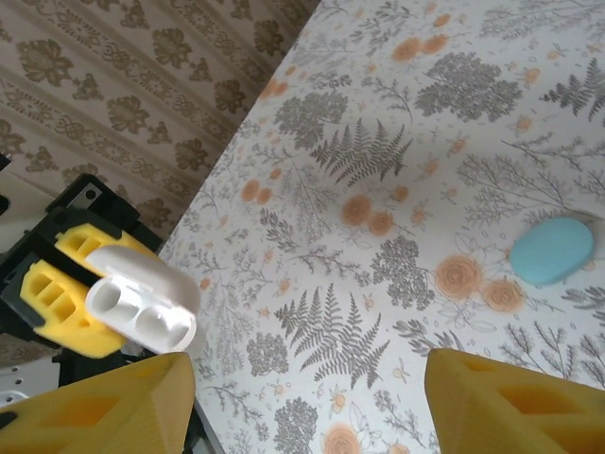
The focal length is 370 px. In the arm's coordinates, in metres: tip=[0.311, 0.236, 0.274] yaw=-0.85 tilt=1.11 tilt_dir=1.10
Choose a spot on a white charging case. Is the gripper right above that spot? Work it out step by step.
White charging case: pixel (146, 300)
Spot straight below the gripper: (517, 419)
Gap right in the picture ≈ -0.096 m
Gap up in the picture ≈ 0.042 m
Picture right, in the arm's axes = (cos(yaw), sin(yaw)) = (cos(-0.85), sin(-0.85)) = (0.660, -0.751)
Picture up, in the arm's axes = (-sin(yaw), cos(yaw)) = (0.751, 0.660)
Move = gap right · picture right + gap up · picture up = -0.096 · (0.660, -0.751) + 0.042 · (0.751, 0.660) = (-0.032, 0.100) m
Target = tip + move = (0.311, 0.236) + (-0.032, 0.100) = (0.279, 0.336) m
Distance to move = √((-0.032)² + 0.100²) = 0.105 m
Lined up (within 0.02 m)? 0.105 ≥ 0.02, so no
